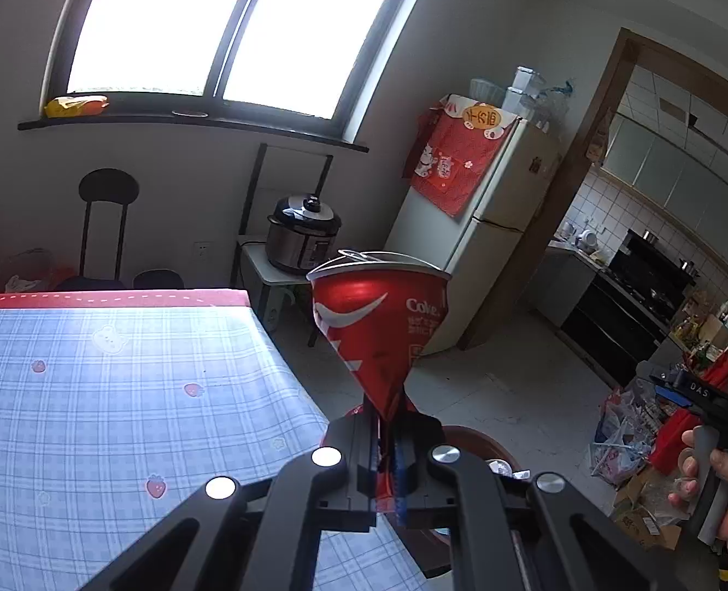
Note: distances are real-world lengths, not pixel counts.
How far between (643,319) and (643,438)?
4.009 ft

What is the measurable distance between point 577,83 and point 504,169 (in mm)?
857

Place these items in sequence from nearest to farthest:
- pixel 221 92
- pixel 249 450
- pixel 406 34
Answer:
pixel 249 450 < pixel 221 92 < pixel 406 34

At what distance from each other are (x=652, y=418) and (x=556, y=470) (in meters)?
1.111

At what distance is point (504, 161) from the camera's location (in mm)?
1240

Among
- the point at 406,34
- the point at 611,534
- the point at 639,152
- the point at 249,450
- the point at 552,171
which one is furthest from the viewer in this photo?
the point at 639,152

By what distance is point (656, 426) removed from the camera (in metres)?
1.568

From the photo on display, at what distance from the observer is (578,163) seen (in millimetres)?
1466

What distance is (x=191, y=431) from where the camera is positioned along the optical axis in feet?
1.198

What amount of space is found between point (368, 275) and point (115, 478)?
15.69 inches

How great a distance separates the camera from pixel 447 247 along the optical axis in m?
1.511

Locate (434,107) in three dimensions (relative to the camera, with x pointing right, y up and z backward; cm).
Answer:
(33.6, 94.0, -146.2)

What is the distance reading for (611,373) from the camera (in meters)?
2.405

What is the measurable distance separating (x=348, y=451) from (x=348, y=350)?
29 mm

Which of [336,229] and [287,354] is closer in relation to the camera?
[336,229]

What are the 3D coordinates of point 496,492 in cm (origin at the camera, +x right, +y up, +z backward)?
(2.9, -4.3, -6.0)

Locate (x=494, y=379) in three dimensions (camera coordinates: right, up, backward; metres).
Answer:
(0.813, -0.524, -1.940)

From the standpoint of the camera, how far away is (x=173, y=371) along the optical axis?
1.398ft

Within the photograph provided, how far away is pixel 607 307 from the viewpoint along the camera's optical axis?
244.0 cm

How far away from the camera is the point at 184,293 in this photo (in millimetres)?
567

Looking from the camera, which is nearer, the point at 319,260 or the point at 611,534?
the point at 611,534

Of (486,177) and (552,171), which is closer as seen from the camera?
(486,177)

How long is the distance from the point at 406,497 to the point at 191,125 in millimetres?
1345
